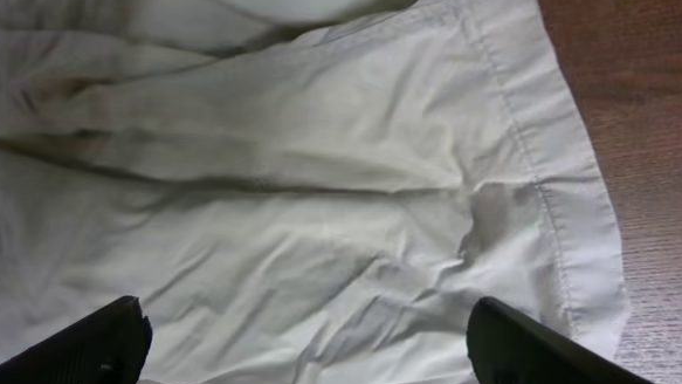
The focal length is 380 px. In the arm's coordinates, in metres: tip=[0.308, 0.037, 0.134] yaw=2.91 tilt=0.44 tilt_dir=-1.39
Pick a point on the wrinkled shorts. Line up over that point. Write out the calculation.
Wrinkled shorts: at (310, 203)
Going straight down, the gripper lands at: (350, 228)
Offset right in the picture ≈ -0.025 m
Offset up in the picture ≈ 0.015 m
Picture right, in the arm's axes = (cos(yaw), sin(yaw)) = (cos(2.91), sin(2.91)) = (-0.973, 0.230)
Picture up, in the arm's axes = (-sin(yaw), cos(yaw)) = (-0.230, -0.973)
Move = offset right × picture right + offset up × picture up = -0.025 × (-0.973, 0.230) + 0.015 × (-0.230, -0.973) = (0.021, -0.020) m
New position = tip + move = (0.308, 0.037) + (0.021, -0.020) = (0.329, 0.017) m
Distance to move = √(0.021² + (-0.020)²) = 0.029 m
Lined up before moving (within 0.02 m)? 0.029 ≥ 0.02, so no
